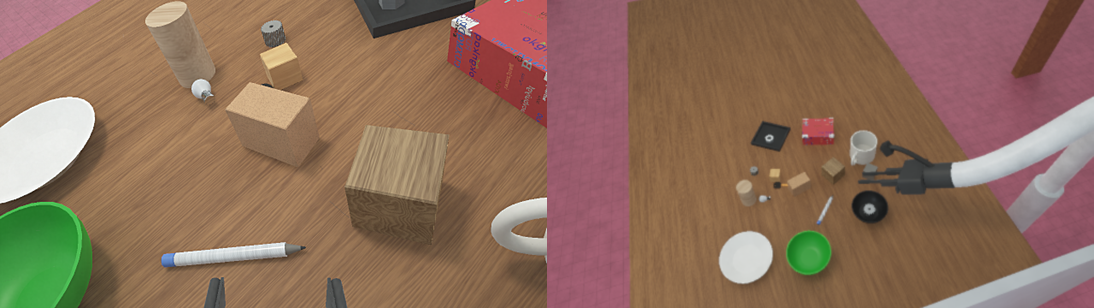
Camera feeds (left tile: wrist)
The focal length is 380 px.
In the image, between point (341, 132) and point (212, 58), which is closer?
point (341, 132)

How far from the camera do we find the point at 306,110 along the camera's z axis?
30.9cm

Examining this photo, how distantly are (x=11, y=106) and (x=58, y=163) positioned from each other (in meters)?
0.19

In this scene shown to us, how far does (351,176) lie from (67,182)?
30.7 centimetres

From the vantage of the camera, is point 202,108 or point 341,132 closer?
point 341,132

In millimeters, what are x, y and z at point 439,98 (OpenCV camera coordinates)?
(150, -51, 340)

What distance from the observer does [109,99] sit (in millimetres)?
475

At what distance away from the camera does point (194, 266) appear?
29.4 centimetres

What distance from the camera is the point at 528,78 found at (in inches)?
11.24

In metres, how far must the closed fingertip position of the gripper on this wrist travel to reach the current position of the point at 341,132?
0.24

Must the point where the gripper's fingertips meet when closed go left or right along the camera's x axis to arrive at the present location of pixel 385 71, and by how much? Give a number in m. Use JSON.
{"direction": "right", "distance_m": 0.113}

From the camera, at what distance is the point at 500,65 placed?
1.004 feet

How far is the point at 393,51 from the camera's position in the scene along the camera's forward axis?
39.6 centimetres

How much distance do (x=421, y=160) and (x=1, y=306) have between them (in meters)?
0.35

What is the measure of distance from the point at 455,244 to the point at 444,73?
6.91 inches

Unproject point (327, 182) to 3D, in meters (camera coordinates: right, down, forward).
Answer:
(0.045, 0.023, 0.313)

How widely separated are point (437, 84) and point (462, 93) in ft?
0.08

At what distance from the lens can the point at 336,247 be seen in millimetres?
275

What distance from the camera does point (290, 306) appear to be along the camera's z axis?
0.842 ft

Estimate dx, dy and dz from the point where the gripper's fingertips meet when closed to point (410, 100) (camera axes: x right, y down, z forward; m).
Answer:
(0.125, -0.094, 0.225)

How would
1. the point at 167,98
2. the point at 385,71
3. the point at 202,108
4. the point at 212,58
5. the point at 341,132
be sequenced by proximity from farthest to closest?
the point at 212,58 > the point at 167,98 > the point at 202,108 > the point at 385,71 > the point at 341,132

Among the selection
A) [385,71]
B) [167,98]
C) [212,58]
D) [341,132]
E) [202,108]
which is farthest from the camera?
[212,58]

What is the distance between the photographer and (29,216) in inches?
12.69

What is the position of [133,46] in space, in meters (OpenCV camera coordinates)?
(-0.203, -0.156, 0.548)

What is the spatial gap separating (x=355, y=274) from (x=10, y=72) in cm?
61.9
